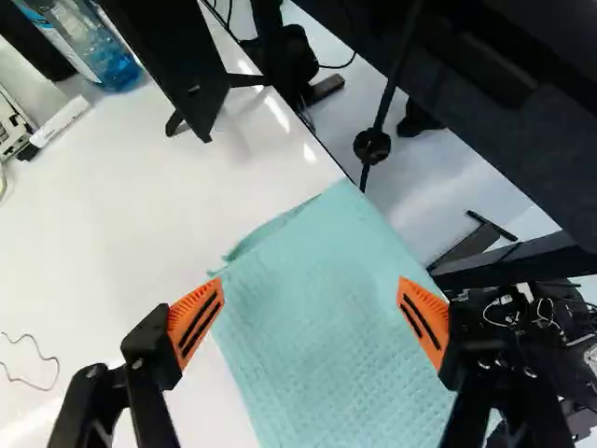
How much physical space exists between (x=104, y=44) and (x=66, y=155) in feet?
0.492

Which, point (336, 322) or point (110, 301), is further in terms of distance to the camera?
point (110, 301)

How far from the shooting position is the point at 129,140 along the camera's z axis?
0.288 metres

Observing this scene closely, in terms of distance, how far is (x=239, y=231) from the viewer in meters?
0.240

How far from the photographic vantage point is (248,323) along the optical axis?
20.3 cm

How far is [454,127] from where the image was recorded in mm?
262

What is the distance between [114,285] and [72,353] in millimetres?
73

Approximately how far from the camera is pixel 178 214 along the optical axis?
0.251 metres

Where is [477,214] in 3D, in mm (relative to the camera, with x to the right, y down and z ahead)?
(775, -83, 1009)

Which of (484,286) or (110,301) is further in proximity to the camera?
(484,286)

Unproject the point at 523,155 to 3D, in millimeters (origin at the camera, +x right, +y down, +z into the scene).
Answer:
(211, -75, 212)

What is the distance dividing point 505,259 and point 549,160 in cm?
37.2

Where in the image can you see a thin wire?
(44, 358)

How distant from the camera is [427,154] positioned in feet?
3.689

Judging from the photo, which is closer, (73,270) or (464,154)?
(73,270)

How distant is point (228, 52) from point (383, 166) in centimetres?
94.2

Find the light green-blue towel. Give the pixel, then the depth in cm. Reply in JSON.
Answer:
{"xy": [326, 365], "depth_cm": 18.7}

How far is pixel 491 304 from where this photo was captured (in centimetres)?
74.8

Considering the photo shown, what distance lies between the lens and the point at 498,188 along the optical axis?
1.054 metres
